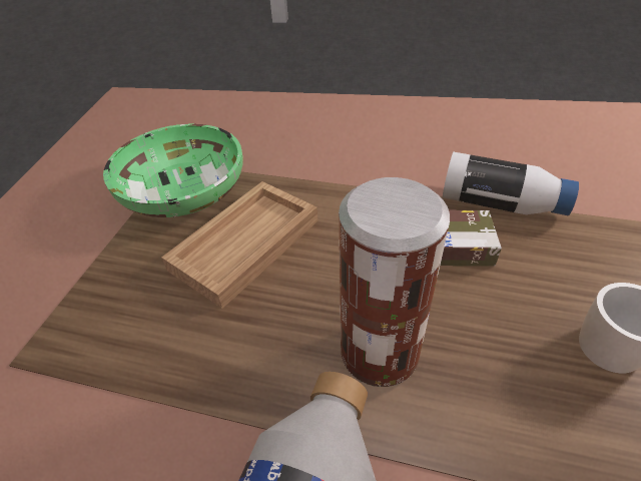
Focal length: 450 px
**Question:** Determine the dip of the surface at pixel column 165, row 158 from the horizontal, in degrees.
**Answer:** About 37 deg

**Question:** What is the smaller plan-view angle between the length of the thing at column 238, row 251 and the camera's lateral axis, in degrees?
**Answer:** About 53 deg

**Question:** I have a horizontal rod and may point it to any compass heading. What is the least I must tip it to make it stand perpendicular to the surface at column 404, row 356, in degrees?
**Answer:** About 0 deg

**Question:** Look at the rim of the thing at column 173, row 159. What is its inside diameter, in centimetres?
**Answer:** About 11.9 cm

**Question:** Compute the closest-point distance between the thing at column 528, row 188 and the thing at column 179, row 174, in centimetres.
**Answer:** About 18.6 cm

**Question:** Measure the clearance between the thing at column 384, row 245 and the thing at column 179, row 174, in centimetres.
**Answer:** About 16.6 cm

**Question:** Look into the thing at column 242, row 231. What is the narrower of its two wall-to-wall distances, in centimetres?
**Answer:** About 5.0 cm

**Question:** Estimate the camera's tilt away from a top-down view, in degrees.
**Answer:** About 45 deg

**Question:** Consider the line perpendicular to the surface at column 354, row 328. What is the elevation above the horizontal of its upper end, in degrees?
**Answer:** About 0 deg

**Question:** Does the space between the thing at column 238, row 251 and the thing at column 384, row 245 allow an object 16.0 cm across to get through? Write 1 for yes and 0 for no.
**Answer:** 0

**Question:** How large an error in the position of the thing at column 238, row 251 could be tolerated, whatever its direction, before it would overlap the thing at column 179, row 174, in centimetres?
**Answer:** About 1.1 cm

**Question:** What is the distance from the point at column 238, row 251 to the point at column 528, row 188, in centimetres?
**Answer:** About 24.7 cm

